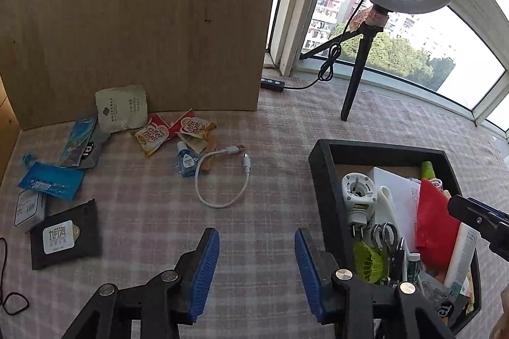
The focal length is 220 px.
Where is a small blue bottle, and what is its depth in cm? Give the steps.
Pixel: (187, 160)
Edges: (176, 158), (199, 159)
Apparent size = √((199 - 176)² + (159 - 158)²) = 23 px
Actual size ≈ 3.2 cm
Depth = focal length · actual size / apparent size = 220 · 3.2 / 23 = 30.6 cm
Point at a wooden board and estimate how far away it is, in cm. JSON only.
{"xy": [169, 13], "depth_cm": 21.8}
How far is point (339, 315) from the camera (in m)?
0.062
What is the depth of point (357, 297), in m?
0.061
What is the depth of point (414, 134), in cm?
42.1
